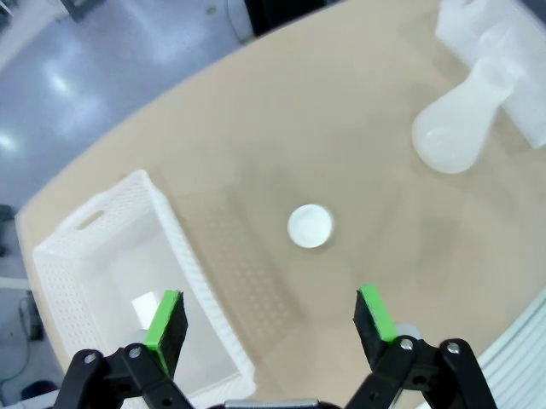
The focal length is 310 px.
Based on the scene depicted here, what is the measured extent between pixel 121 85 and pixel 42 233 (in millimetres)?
1447

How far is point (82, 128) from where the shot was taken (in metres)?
1.520

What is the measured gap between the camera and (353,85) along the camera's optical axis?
428mm

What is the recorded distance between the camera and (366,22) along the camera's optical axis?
45.8cm

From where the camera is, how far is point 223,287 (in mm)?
379

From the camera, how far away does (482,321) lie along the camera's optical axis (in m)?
0.331

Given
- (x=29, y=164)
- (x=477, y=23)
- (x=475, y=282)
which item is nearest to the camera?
(x=475, y=282)

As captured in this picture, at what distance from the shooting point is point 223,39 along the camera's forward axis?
1540 millimetres

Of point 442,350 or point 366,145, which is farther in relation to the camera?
point 366,145

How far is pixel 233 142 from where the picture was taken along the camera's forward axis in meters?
0.425

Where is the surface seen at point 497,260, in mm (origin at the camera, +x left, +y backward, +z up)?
(-317, -347, -70)

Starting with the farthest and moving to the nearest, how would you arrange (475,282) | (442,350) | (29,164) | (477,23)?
1. (29,164)
2. (477,23)
3. (475,282)
4. (442,350)

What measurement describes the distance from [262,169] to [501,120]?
15.73 inches

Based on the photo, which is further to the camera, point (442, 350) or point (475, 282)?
point (475, 282)

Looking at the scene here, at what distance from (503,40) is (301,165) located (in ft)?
1.375

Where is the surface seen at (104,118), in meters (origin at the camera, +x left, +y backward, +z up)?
(0.941, -1.511, 0.513)

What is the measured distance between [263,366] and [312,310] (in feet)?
0.311

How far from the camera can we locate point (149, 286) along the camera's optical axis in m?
0.387

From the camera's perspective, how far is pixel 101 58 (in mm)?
1650

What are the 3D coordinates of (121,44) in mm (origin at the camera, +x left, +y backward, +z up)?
(984, -1653, 1084)

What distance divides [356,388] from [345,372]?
0.027m

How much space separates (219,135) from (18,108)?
7.700ft

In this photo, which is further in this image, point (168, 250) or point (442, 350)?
point (168, 250)
